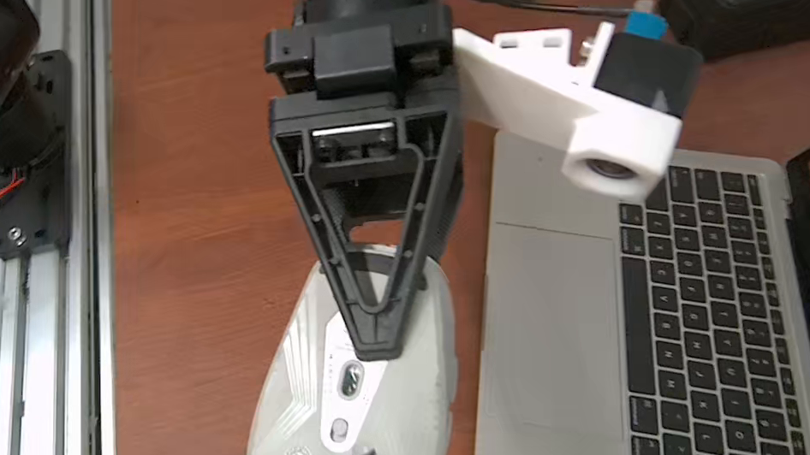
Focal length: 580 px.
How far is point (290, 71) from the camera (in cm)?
20.3
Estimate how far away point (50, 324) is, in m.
0.415
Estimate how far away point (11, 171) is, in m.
0.463
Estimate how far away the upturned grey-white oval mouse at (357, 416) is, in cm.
19.1
